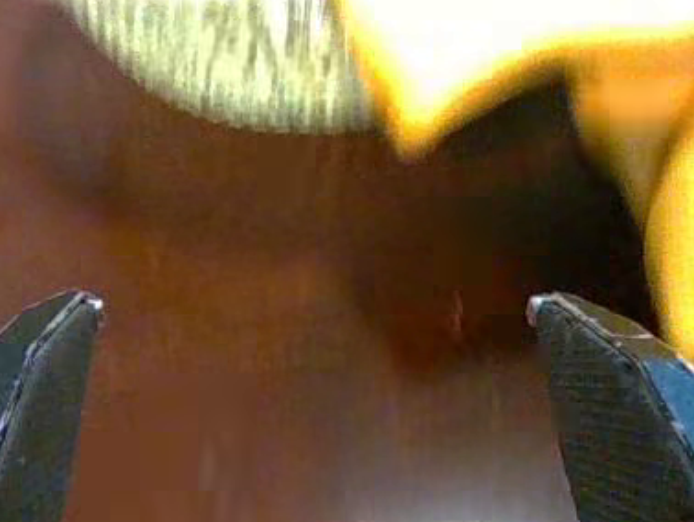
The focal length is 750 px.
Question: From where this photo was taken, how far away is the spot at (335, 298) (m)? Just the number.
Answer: 0.237

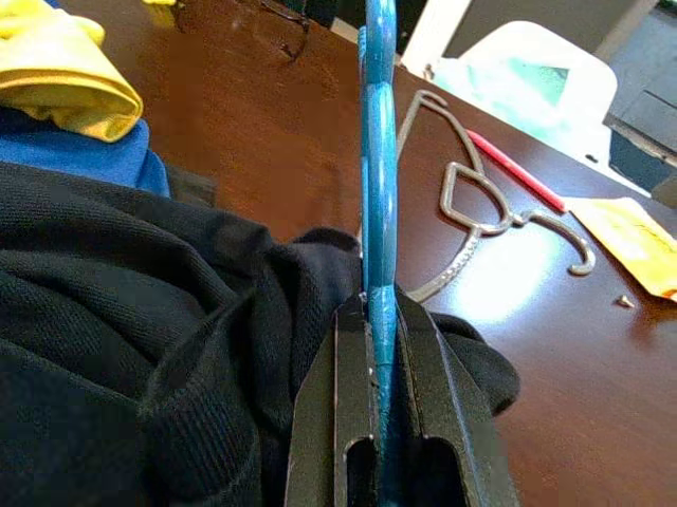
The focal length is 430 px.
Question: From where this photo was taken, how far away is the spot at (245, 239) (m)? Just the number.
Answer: 0.199

